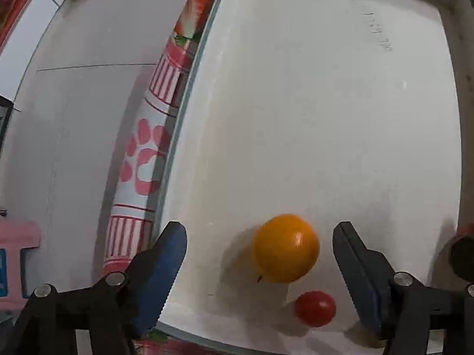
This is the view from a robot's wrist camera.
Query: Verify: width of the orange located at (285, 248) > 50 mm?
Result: no
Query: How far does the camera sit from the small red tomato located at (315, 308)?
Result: Approximately 127 mm.
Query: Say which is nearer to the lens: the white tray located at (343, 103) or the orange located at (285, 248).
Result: The orange is in front.
